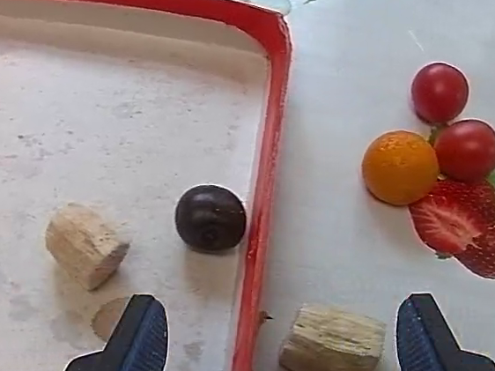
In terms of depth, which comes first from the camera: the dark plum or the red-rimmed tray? the dark plum
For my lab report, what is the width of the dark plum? 2.7 cm
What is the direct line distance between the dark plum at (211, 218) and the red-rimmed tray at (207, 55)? 11.6 cm
